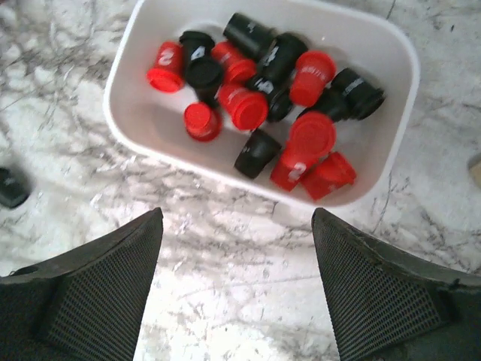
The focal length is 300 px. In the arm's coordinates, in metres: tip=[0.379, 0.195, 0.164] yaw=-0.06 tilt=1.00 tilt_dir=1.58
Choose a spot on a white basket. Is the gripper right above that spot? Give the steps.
White basket: pixel (144, 116)
Spot straight below the gripper: (253, 217)
Offset right in the picture ≈ -0.110 m
Offset up in the picture ≈ 0.103 m
Picture right, in the arm's axes = (cos(yaw), sin(yaw)) = (cos(-0.06), sin(-0.06)) = (0.998, -0.060)
Picture up, in the arm's axes = (-sin(yaw), cos(yaw)) = (0.060, 0.998)
Move = offset right × picture right + offset up × picture up = -0.110 × (0.998, -0.060) + 0.103 × (0.060, 0.998) = (-0.104, 0.109) m
Target = tip + move = (0.379, 0.195) + (-0.104, 0.109) = (0.275, 0.304) m
Distance to move = √((-0.104)² + 0.109²) = 0.151 m
Lined up (within 0.02 m)? 0.151 ≥ 0.02, so no
